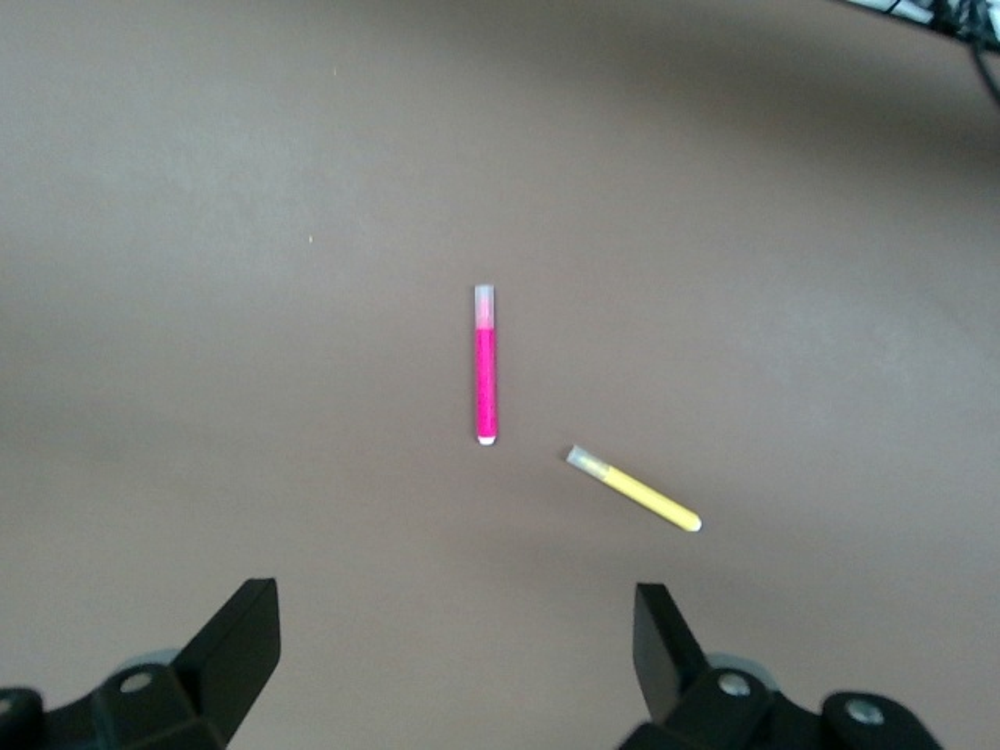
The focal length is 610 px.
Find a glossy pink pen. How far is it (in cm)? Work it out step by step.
Position in the image: (485, 292)
Edges: (485, 285), (485, 444)
Span in pixels = 444 - 285 = 159 px
Real span: about 13.3 cm
Distance from the camera = focal length * real span / span in pixels = 610 * 13.3 / 159 = 51.0 cm
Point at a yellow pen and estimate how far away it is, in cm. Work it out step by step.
Position in the image: (582, 460)
Edges: (570, 453), (699, 527)
Span in pixels = sqrt((699 - 570)^2 + (527 - 453)^2) = 149 px
Real span: about 13.3 cm
Distance from the camera = focal length * real span / span in pixels = 610 * 13.3 / 149 = 54.4 cm
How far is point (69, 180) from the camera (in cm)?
48.6
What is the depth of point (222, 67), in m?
0.483
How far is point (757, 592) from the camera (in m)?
0.545
